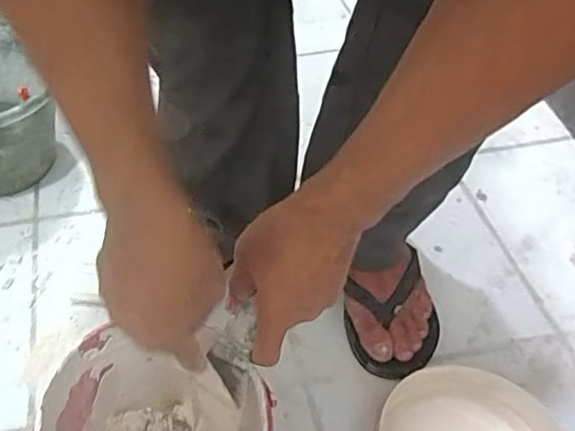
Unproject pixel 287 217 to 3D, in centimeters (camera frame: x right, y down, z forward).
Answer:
(-0.4, 0.1, 39.9)

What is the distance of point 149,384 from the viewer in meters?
0.561

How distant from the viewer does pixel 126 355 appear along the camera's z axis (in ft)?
1.651

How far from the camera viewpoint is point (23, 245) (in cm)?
71.9

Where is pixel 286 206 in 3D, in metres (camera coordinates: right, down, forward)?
(-0.005, -0.006, 0.402)

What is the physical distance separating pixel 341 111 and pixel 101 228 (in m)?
0.367

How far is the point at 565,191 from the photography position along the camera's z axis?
2.841 feet

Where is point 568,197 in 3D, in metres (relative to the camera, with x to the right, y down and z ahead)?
(0.369, -0.024, 0.859)

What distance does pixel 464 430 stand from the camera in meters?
0.615

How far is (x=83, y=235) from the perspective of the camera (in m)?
0.733

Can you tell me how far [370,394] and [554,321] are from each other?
9.67 inches

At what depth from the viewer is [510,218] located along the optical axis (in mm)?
821

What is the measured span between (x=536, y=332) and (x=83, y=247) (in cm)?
55.7

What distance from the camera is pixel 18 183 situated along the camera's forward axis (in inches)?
29.55

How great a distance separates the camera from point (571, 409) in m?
0.659

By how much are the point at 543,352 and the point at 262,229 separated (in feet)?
1.435
